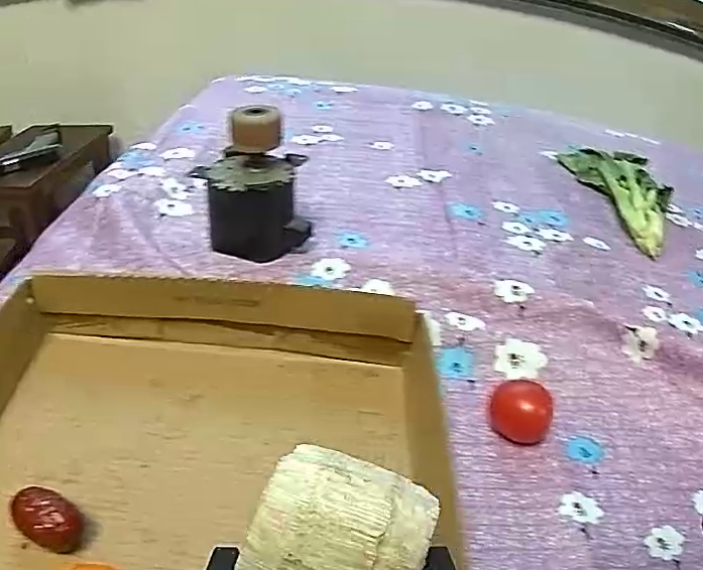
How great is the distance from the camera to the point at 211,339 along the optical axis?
12.31 inches

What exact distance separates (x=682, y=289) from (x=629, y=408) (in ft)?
0.542

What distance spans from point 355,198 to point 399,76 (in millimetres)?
942

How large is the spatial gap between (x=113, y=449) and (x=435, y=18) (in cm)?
122.9

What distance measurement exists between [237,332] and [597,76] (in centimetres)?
123.9

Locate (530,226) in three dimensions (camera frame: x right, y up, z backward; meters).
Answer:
(0.139, 0.049, -0.475)

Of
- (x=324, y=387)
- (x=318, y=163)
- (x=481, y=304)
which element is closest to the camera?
(x=324, y=387)

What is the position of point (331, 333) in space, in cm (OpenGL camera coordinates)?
(-1.0, -2.4, -31.1)

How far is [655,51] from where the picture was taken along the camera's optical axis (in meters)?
1.214

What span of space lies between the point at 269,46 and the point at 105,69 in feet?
1.319

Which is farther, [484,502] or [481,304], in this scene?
[481,304]

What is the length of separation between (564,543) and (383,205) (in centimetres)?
29.9

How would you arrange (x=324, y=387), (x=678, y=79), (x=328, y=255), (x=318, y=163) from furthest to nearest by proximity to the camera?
(x=678, y=79), (x=318, y=163), (x=328, y=255), (x=324, y=387)

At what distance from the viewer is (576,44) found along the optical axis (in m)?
1.237

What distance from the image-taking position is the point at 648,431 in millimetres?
295

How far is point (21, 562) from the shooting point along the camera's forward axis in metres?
0.195

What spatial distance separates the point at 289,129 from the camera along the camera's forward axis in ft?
1.975

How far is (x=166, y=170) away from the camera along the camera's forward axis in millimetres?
483

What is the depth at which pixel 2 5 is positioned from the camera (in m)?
1.265

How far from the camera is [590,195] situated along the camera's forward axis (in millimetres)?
540

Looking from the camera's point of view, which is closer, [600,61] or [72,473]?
[72,473]

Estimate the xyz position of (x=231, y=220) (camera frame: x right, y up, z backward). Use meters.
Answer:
(-0.074, 0.042, -0.381)

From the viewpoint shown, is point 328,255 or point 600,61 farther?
point 600,61
